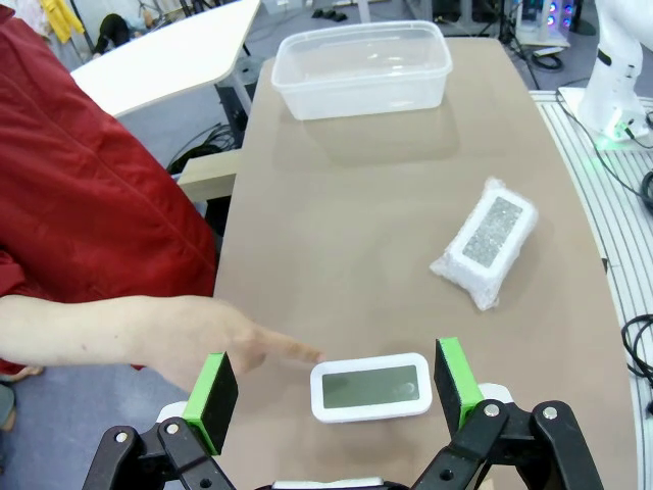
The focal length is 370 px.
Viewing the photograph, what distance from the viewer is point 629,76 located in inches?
22.21

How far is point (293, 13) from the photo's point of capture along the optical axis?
2.864m

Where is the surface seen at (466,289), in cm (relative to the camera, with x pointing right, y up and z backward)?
(17.8, -4.9, -46.2)

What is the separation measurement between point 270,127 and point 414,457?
0.633m

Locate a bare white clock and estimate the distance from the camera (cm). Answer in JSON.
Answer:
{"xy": [369, 386], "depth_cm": 40.0}

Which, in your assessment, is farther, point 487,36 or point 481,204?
point 487,36

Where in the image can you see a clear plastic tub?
[362, 69]

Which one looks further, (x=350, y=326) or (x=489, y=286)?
(x=350, y=326)

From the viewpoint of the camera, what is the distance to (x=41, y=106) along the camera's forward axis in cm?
37.1

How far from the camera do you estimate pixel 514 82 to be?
2.200 feet

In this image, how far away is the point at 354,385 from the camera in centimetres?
40.3

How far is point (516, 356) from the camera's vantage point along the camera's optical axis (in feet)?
1.386

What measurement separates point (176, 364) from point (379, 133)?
0.522 metres

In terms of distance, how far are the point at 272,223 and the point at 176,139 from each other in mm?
2012

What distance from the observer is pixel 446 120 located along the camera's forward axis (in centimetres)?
64.0

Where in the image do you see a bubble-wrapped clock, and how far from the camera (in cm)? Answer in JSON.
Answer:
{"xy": [485, 242], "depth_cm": 45.0}

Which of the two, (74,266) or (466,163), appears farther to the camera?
(466,163)

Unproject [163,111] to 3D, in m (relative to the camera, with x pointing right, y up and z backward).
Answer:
(-1.249, 1.048, -2.451)

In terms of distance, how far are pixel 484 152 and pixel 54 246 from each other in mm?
691

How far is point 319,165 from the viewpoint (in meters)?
0.635
